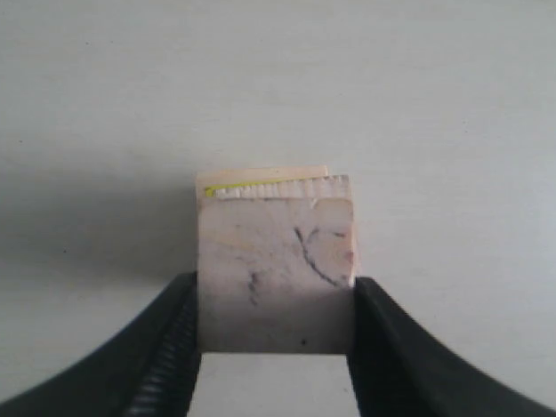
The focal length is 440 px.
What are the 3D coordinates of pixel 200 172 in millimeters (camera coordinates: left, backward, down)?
(60, -338, -28)

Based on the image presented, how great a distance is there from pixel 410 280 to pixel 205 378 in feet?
1.009

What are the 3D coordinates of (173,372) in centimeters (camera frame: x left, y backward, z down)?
(2.1, -8.7, 3.2)

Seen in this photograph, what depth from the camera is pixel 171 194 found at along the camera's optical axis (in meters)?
0.336

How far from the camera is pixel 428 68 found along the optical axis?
0.363m

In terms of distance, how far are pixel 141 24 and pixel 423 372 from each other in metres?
0.343

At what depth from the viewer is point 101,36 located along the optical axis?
0.336m

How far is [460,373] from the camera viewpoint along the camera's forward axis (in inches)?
2.83

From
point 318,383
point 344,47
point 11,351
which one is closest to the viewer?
point 318,383

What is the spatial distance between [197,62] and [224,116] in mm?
48

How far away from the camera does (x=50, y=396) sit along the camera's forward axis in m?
0.065

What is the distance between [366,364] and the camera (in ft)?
0.324

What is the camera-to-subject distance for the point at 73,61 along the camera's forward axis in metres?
0.332

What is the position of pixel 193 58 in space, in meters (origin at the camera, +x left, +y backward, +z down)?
(0.067, -0.343, -0.119)

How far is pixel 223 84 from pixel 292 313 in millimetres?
282

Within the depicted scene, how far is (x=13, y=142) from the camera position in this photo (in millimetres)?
325

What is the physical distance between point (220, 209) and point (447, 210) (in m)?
0.295

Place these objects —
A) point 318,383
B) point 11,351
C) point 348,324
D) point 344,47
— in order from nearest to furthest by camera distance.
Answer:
point 318,383 → point 348,324 → point 11,351 → point 344,47

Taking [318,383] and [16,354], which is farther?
[16,354]

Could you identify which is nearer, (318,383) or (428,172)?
(318,383)

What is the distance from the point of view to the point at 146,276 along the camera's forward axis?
13.00 inches

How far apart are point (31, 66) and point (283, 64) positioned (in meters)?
0.192

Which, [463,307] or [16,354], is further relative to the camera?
[463,307]
